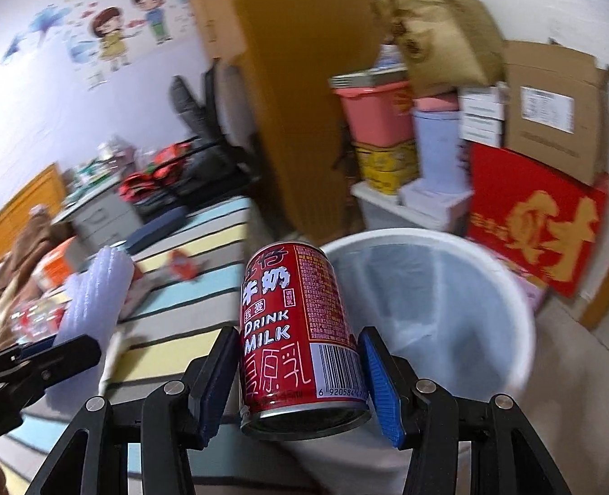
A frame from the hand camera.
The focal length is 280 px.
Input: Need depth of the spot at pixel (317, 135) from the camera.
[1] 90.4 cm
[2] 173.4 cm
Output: [1]
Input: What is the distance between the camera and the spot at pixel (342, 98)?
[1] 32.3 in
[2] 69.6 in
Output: [1]
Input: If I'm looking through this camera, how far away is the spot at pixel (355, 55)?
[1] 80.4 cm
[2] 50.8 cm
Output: [1]
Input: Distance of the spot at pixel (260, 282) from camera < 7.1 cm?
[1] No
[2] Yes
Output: [1]
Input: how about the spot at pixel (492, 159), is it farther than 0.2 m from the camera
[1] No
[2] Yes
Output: [2]
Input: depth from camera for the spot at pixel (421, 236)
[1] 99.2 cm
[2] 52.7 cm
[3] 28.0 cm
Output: [3]
